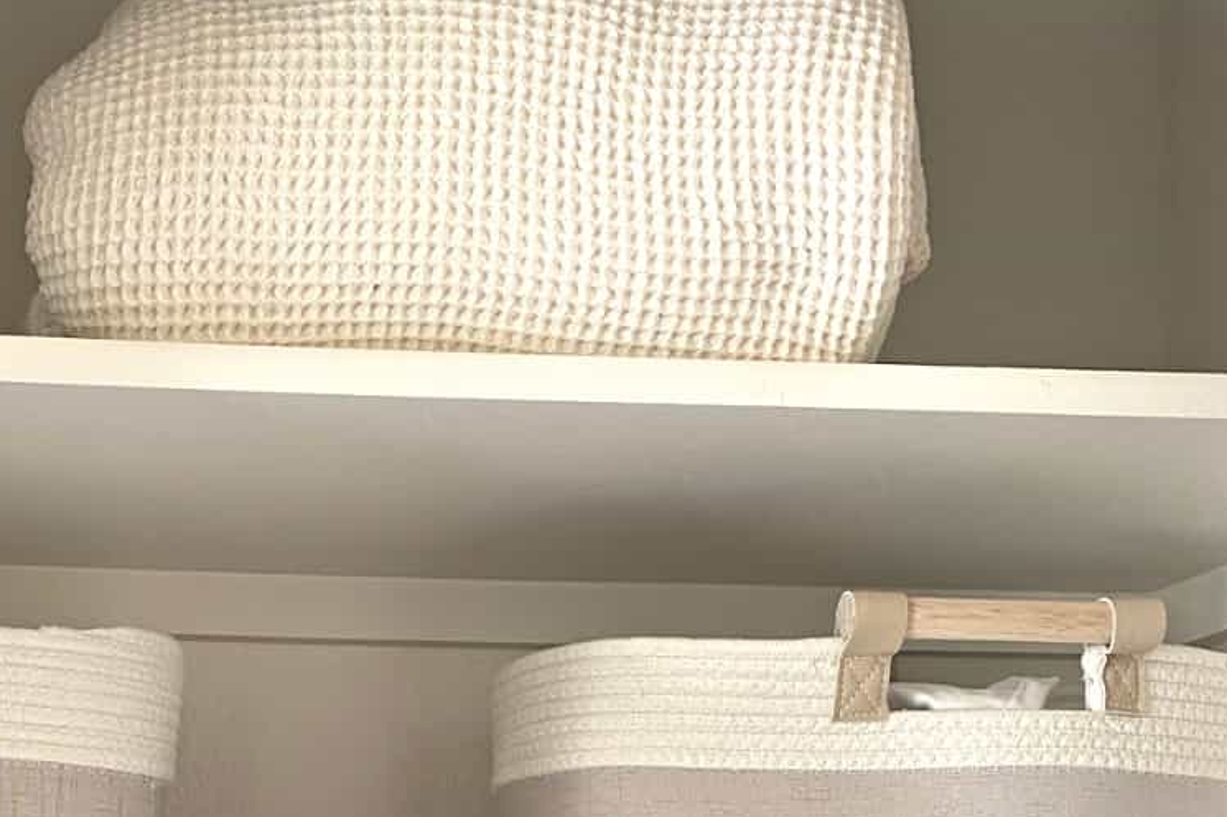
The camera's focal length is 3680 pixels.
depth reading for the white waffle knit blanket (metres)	2.1
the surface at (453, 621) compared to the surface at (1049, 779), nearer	surface at (1049, 779)
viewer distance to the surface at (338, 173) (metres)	2.1
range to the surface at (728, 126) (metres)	2.1
